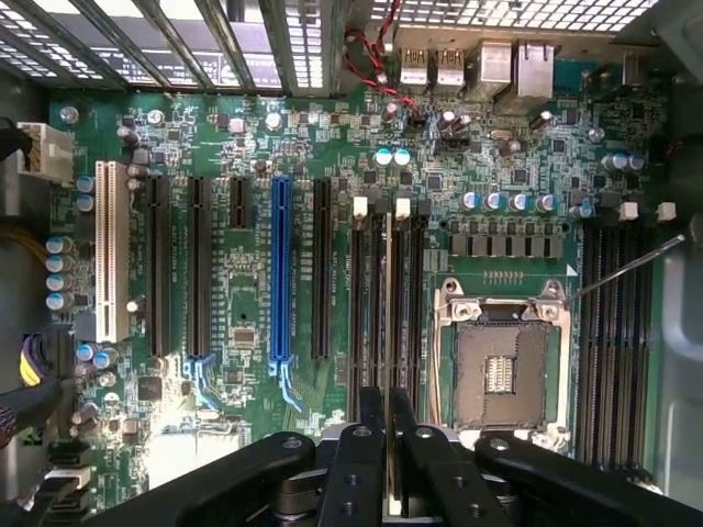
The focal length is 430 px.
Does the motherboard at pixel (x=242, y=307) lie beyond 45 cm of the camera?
no

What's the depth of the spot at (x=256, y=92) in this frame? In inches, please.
approx. 8.5 in

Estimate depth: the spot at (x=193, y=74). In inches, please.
approx. 7.7 in

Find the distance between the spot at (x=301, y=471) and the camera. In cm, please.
approx. 9.7 cm

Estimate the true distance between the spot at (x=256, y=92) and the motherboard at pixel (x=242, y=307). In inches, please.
approx. 4.3 in

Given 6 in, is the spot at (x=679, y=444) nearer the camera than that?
no

